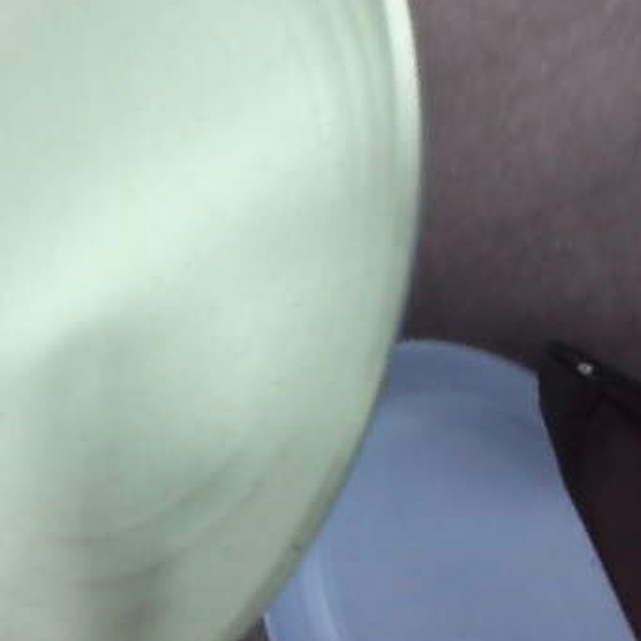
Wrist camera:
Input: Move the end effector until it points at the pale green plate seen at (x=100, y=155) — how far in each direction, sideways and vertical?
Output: 0.032 m left, 0.019 m up.
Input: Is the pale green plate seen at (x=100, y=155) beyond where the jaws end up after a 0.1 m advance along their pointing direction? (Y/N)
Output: N.
